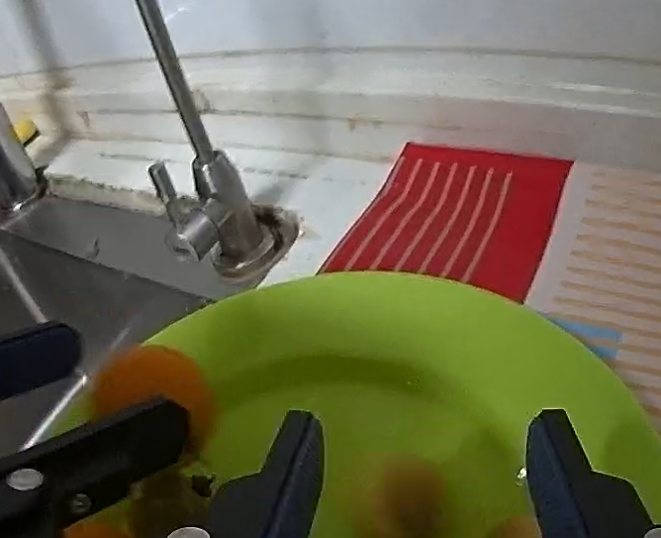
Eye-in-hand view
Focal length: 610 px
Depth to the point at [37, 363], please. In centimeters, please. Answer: 17.2 cm
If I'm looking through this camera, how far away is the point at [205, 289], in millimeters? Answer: 328 mm
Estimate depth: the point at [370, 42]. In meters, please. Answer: 0.318 m
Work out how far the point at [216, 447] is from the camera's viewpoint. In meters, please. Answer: 0.216 m
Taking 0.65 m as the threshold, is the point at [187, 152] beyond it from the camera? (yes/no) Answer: no
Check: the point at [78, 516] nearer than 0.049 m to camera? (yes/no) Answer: no
